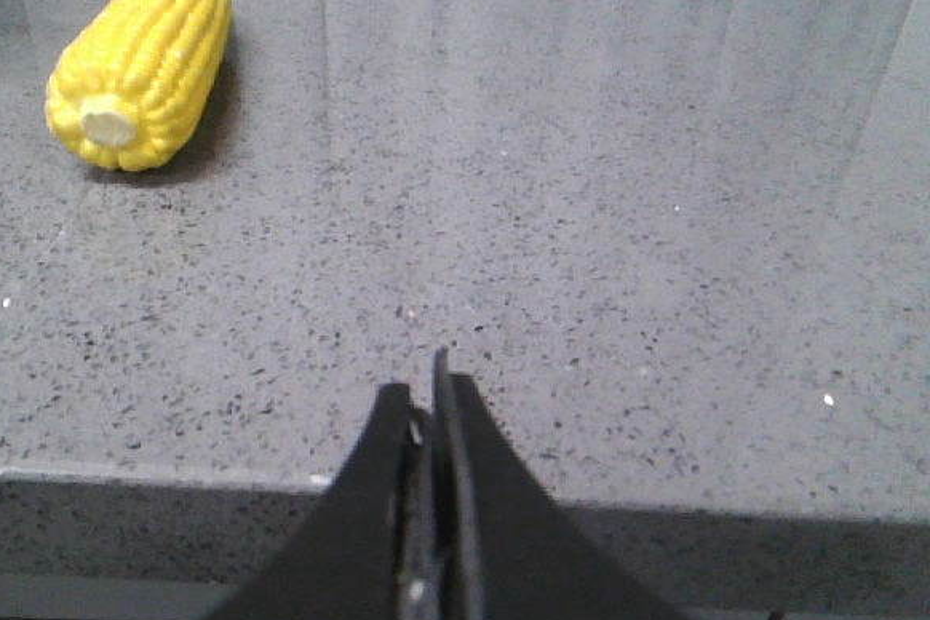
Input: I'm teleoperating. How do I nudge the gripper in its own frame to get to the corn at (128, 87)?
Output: 99 mm to the left / 21 mm up / 164 mm forward.
